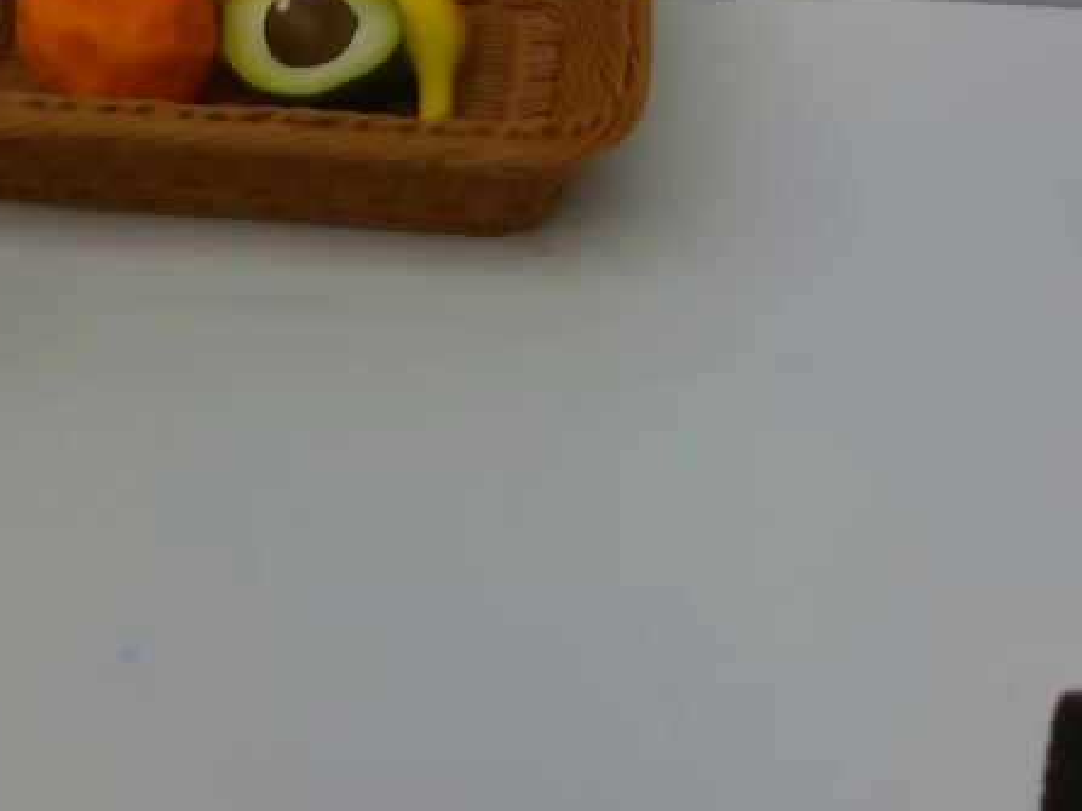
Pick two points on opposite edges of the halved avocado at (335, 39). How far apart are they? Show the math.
Real span ≈ 7.3 cm
Opposite edges: (221, 39), (403, 39)
Apparent span = 403 − 221 = 182 px
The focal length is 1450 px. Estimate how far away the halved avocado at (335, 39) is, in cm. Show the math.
Distance from the camera = focal length × real span / apparent span = 1450 × 7.3 / 182 = 58.2 cm
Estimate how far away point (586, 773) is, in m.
0.408
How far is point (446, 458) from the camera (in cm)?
48.7
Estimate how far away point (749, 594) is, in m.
0.450
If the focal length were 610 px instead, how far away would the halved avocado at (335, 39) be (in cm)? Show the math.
Distance from the camera = focal length × real span / apparent span = 610 × 7.3 / 182 = 24.5 cm
